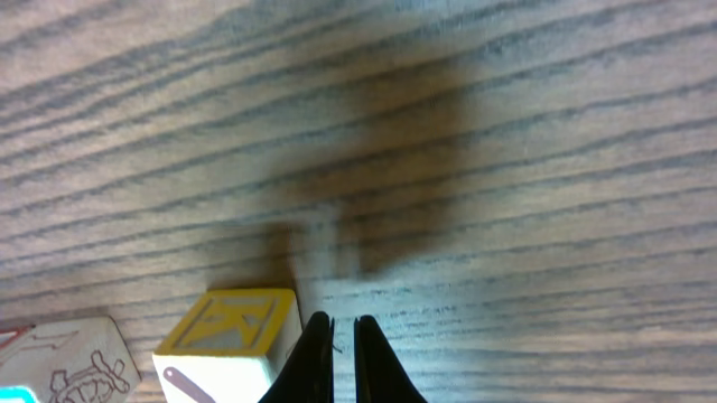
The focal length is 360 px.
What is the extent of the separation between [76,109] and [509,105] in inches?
4.62

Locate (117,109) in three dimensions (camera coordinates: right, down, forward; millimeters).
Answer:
(-66, -25, 100)

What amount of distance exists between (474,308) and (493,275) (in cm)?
1.2

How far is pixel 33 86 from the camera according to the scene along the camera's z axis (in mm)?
101

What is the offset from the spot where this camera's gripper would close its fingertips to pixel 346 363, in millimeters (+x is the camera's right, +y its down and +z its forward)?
(-3, 20, 27)

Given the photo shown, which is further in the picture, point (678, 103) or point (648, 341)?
point (648, 341)

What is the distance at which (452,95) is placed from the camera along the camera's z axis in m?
0.091

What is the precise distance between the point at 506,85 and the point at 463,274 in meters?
0.053

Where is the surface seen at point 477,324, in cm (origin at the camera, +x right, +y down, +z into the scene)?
(3.8, 3.8, 11.1)

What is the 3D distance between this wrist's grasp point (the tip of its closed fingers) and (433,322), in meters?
0.031

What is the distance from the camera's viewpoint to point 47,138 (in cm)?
10.5

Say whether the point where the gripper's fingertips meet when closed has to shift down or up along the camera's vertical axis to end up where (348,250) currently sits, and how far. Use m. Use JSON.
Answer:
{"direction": "up", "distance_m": 0.020}

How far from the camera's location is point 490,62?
0.088 m

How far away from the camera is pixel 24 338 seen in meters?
0.121

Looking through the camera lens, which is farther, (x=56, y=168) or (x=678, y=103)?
(x=56, y=168)

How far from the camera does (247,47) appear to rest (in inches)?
3.62

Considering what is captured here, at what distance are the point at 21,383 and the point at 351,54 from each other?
124 mm

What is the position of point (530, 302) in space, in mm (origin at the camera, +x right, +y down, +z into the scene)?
(52, 31, 107)

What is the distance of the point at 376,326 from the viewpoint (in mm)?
85

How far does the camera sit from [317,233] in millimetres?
107

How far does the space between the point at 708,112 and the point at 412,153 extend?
0.071 meters

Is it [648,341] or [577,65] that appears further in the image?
[648,341]

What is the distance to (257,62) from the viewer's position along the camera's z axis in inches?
3.65

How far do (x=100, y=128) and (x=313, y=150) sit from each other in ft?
0.202

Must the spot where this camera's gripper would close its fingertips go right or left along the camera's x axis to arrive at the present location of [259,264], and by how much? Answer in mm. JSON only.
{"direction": "left", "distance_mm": 29}
